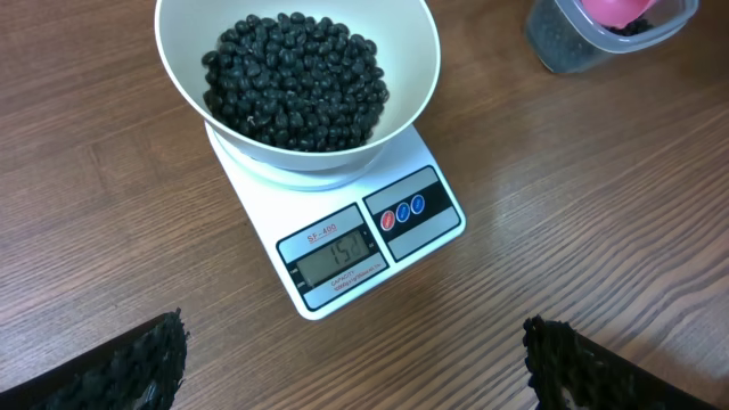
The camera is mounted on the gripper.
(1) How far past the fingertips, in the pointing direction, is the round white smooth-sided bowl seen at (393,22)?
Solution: 23.2 cm.
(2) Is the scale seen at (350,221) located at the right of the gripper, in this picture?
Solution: No.
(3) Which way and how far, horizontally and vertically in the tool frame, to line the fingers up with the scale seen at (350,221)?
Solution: 1.2 cm left, 5.9 cm down.
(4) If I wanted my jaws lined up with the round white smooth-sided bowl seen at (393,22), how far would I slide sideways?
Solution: 2.0 cm right.
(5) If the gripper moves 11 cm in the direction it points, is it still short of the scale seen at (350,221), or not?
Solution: Yes.
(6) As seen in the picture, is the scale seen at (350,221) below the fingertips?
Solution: No.
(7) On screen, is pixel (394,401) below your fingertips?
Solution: Yes.
